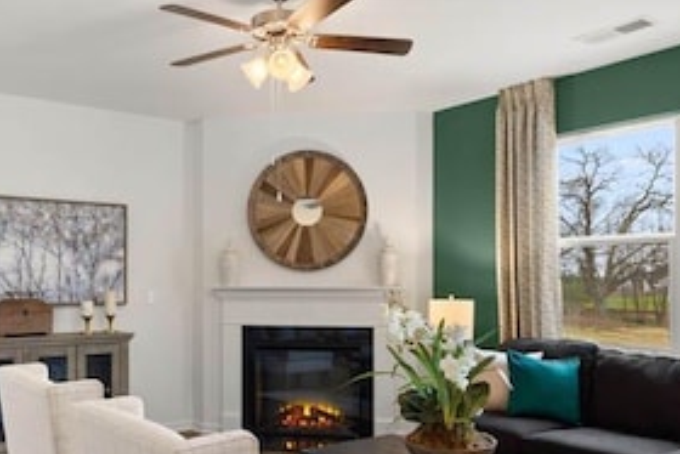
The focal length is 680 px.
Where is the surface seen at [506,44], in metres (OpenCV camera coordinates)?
(0.96, -1.08, 4.33)

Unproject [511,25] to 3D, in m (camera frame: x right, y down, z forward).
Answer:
(0.91, -1.10, 3.99)

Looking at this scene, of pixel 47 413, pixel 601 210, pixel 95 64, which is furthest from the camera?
pixel 601 210

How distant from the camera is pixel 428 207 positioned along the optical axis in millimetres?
5869

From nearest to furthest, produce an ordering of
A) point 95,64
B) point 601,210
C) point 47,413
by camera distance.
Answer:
point 47,413 < point 95,64 < point 601,210

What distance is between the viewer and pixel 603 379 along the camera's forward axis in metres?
4.23

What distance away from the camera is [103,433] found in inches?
70.0

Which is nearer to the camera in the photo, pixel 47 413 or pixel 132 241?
pixel 47 413

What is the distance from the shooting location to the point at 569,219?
522 centimetres

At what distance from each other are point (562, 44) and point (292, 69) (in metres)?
2.06

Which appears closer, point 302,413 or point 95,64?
point 95,64

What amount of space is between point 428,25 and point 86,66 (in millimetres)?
2182

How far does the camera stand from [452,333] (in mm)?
4358

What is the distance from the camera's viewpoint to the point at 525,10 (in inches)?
149

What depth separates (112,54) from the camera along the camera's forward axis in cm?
412

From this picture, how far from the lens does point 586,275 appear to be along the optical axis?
510cm

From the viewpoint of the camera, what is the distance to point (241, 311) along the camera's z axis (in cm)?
551

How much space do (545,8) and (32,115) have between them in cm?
363

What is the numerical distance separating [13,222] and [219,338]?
6.13ft

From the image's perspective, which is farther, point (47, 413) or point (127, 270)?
point (127, 270)

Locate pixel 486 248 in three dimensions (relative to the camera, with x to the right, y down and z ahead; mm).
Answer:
(1098, 183, 5484)

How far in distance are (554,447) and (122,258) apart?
3498 mm

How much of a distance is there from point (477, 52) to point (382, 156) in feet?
5.04
